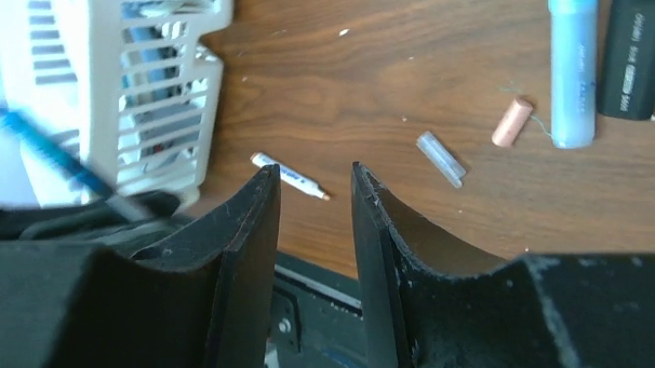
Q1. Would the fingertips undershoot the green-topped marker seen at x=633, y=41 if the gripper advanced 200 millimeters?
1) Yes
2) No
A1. 2

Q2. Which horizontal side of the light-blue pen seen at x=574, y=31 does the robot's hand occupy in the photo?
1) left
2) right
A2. 1

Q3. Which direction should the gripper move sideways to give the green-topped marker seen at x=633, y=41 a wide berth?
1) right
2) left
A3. 2

